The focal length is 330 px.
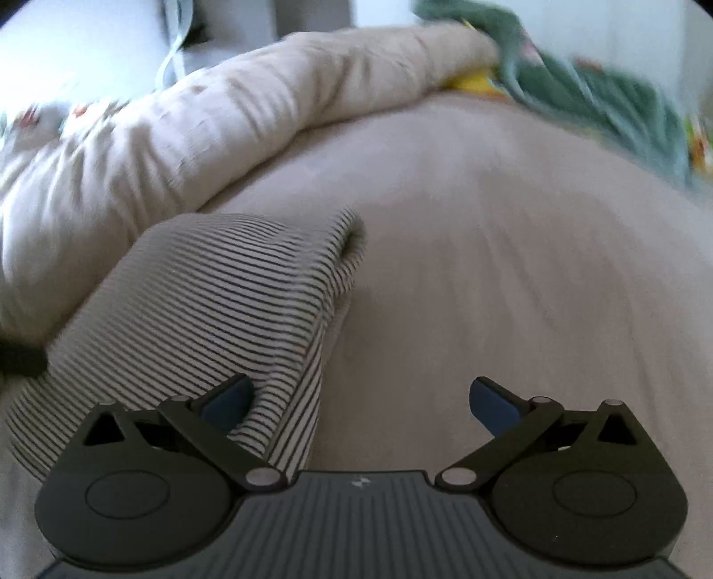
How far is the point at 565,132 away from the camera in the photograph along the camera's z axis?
0.474 m

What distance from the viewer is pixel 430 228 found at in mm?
261

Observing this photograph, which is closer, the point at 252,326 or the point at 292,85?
the point at 252,326

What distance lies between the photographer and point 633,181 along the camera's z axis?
346 millimetres

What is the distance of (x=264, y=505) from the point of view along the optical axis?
0.160 feet

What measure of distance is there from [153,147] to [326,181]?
0.608 feet

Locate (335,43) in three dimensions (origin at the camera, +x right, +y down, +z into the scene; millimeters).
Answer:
(-42, -433, 424)

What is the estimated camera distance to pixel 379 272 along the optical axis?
22.8 cm

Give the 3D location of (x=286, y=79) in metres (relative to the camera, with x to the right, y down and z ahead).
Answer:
(-0.098, -0.296, 0.354)

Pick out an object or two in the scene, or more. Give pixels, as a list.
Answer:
- striped garment [214, 303]

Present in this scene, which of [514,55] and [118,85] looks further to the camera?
[118,85]

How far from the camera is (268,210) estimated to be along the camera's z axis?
11.55 inches

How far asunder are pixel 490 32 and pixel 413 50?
28.9cm

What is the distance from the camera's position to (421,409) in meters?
0.159

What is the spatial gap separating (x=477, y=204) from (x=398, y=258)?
0.113 meters

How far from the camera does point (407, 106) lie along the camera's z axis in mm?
542

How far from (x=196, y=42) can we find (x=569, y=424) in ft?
7.577

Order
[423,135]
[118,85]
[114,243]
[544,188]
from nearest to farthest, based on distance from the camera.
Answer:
[114,243]
[544,188]
[423,135]
[118,85]
